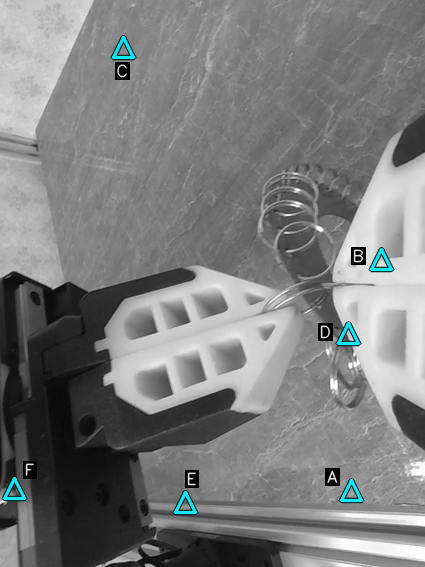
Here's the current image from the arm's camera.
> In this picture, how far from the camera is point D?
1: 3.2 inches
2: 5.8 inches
1
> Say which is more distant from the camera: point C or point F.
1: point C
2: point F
1
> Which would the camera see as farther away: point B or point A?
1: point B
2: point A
2
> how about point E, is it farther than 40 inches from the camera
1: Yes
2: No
2
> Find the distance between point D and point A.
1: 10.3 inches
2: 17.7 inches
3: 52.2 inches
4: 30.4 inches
1
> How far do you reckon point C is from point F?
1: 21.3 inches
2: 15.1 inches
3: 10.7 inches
1
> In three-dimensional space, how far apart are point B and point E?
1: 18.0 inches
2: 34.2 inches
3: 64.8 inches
1
